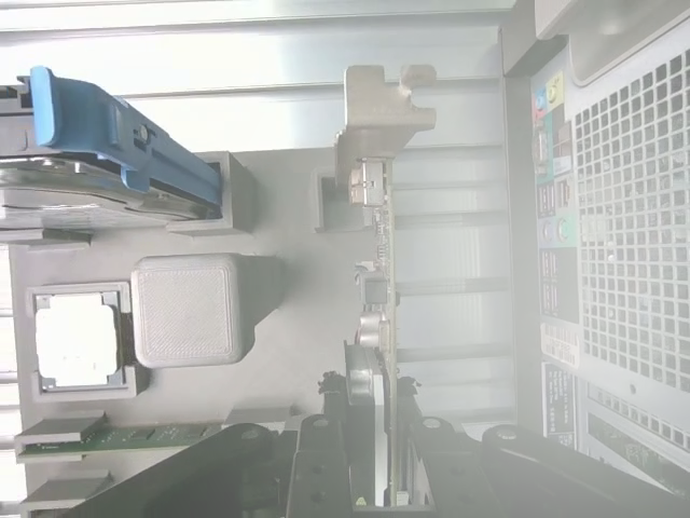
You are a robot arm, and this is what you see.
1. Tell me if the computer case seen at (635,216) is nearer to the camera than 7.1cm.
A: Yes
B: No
B
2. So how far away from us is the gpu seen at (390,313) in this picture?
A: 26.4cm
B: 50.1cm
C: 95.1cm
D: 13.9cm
D
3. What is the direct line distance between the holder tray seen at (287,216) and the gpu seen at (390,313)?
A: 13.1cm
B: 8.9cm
A
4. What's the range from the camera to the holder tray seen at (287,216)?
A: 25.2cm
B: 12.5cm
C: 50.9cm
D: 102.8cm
A
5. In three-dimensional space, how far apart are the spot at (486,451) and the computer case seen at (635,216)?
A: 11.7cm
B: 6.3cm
A
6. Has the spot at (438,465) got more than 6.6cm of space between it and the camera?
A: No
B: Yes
B
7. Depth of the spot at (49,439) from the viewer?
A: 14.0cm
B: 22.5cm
B
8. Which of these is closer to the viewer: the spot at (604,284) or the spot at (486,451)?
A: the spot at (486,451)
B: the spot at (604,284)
A
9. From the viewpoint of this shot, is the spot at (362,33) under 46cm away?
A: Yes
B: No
A
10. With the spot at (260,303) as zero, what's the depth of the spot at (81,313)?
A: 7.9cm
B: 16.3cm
A
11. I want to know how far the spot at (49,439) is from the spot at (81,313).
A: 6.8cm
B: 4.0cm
A
